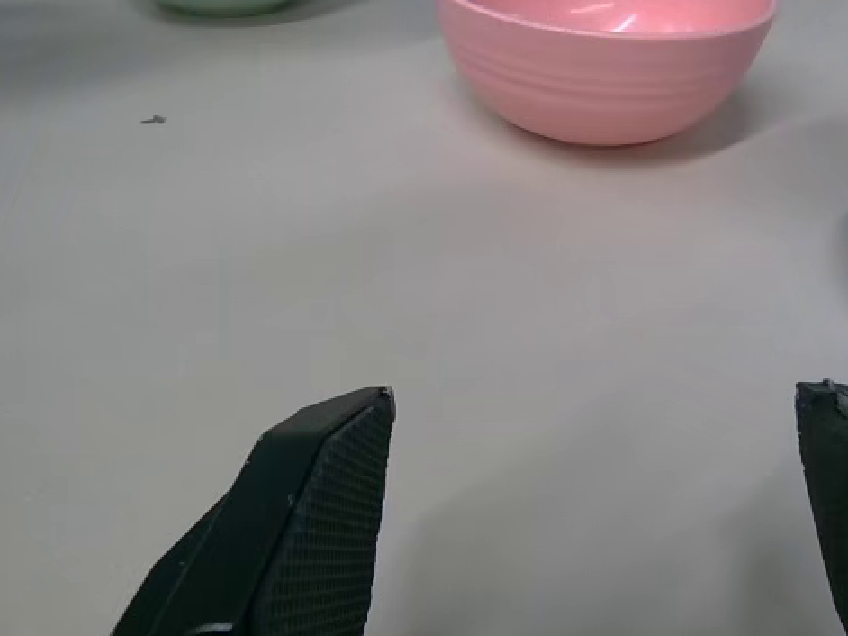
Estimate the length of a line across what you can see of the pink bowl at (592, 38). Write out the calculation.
True size ~ 11.1 cm
Edges: (442, 25), (756, 54)
Apparent size = sqrt((756 - 442)**2 + (54 - 25)**2) = 315 px
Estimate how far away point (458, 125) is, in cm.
29.1
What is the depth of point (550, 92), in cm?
23.8
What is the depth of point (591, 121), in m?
0.25
